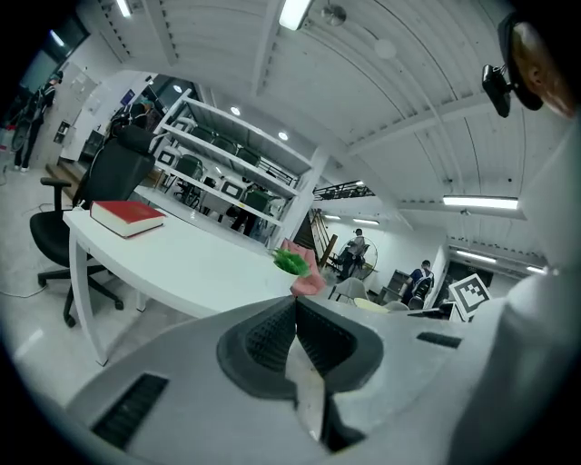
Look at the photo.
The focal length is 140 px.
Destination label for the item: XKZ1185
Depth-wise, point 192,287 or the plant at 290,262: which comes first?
Point 192,287, I think.
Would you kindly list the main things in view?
In view are a white table, a red book, a black office chair, a green plant, a pink chair, white shelving, ceiling lights, a few people and a black-and-white marker.
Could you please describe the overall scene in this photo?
This is a wide fisheye view of a bright indoor workspace with a white ceiling and long lights. A white table with a red-covered book stands near a black office chair, and white shelving rises behind it. A few people are visible in the background, and the gripper is at the bottom of the view.
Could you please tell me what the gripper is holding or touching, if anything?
Nothing that I can clearly see.
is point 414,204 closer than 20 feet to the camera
yes
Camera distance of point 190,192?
Maybe 11.2 feet.
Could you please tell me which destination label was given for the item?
The destination label given is XKZ1185.
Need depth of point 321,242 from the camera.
About 17.2 feet from the camera.
